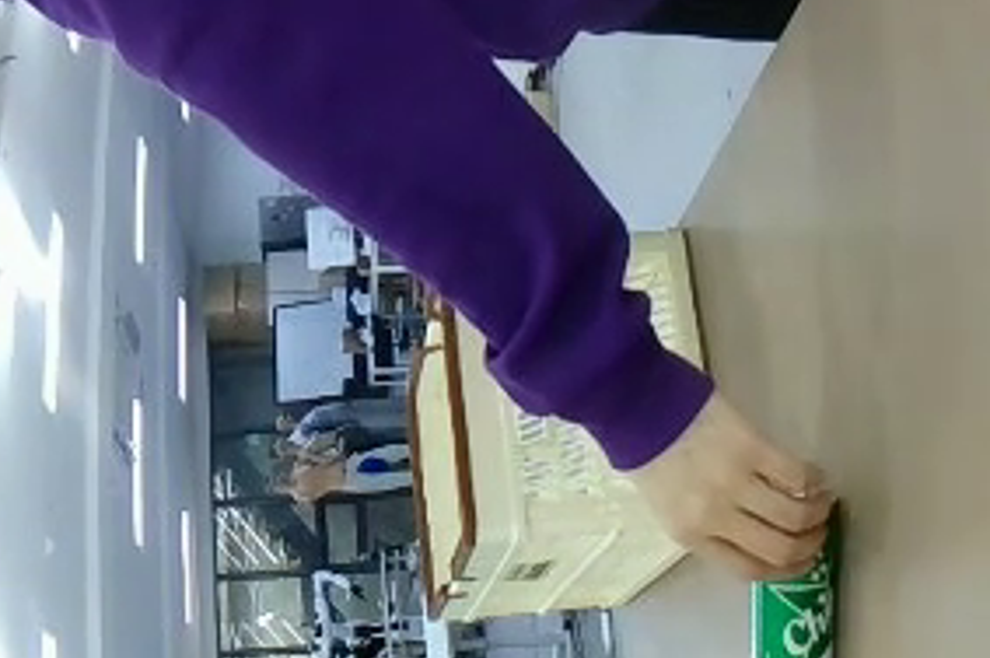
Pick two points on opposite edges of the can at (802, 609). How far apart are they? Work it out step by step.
True span ≈ 5.6 cm
Edges: (749, 608), (836, 611)
Span in the image = √((836 − 749)² + (611 − 608)²) = 87 px
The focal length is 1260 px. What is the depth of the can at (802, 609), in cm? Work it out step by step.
Distance from the camera = focal length × true span / span in the image = 1260 × 5.6 / 87 = 81.1 cm
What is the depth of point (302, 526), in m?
5.39
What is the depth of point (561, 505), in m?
0.94
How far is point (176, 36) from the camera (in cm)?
60.0
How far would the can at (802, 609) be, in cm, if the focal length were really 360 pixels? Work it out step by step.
Distance from the camera = focal length × true span / span in the image = 360 × 5.6 / 87 = 23.2 cm
